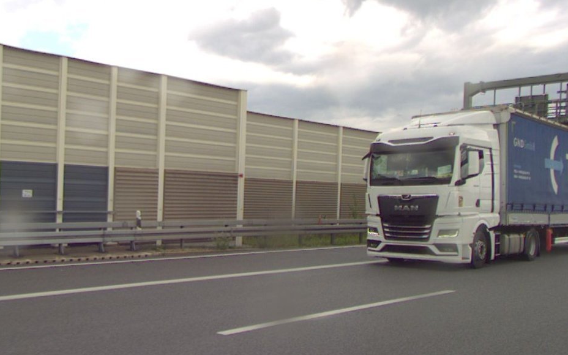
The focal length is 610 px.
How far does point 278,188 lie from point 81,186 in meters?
14.1

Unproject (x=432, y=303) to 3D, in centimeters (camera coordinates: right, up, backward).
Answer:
(215, -183, -971)

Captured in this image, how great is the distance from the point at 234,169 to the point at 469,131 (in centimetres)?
896

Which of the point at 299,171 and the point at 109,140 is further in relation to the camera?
the point at 299,171

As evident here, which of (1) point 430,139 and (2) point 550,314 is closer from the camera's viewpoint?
(2) point 550,314

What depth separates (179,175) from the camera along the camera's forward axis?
20.2 m

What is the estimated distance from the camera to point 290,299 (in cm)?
953

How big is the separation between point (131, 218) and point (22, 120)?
455 cm

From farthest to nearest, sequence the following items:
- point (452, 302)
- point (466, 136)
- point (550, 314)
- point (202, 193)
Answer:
point (202, 193) > point (466, 136) > point (452, 302) > point (550, 314)

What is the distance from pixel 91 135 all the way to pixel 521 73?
29848mm

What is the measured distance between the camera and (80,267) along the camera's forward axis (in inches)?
506

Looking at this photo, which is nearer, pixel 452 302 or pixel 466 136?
pixel 452 302

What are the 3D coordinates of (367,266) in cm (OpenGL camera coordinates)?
(189, -203, -1503)

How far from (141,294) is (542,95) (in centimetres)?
3365

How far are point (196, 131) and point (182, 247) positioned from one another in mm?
4506

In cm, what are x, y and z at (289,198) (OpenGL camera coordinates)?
(15, -102, -3090)

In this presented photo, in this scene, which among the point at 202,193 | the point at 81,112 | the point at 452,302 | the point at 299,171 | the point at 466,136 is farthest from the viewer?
the point at 299,171

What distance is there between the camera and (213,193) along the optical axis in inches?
845

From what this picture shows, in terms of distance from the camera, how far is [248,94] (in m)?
22.9

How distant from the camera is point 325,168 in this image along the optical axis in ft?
110

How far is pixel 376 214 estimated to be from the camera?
16803 millimetres

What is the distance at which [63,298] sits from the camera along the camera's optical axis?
867 centimetres

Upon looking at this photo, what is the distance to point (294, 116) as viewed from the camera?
31385 millimetres
